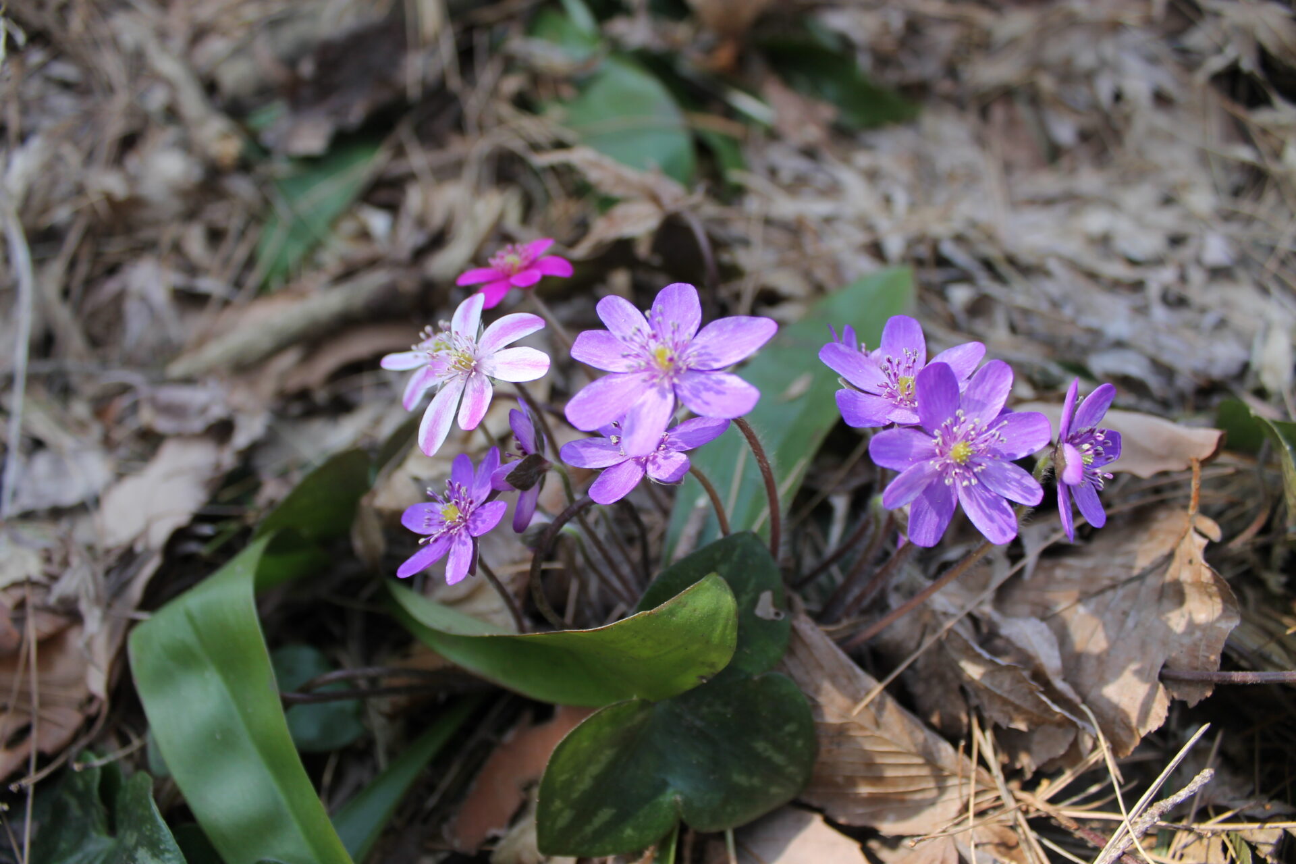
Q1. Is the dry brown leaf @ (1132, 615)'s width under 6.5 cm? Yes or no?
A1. yes

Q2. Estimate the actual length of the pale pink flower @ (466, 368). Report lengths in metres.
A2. 0.020 m

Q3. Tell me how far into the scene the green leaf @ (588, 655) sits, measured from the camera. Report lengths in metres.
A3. 0.113 m

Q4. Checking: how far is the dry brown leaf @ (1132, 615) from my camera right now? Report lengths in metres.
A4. 0.127 m

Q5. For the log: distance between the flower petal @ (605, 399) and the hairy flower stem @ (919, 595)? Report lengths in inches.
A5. 2.0 in

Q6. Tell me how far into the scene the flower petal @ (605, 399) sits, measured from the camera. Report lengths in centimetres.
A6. 9.9 cm

